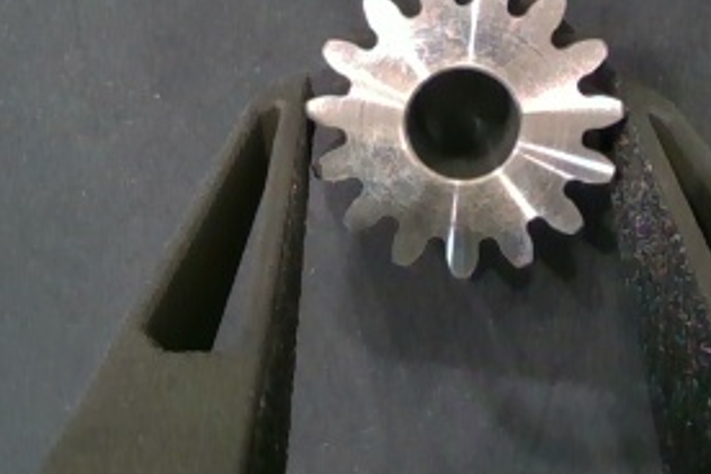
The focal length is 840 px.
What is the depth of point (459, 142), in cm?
12.7
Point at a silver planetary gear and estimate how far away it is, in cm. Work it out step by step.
Position in the image: (464, 117)
Opposite edges: (336, 147), (583, 95)
Size in pixels = √((583 - 336)² + (147 - 95)²) = 252 px
Physical size ≈ 3.5 cm
Depth = focal length × physical size / size in pixels = 840 × 3.5 / 252 = 11.7 cm
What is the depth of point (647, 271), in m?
0.105
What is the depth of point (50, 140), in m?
0.141
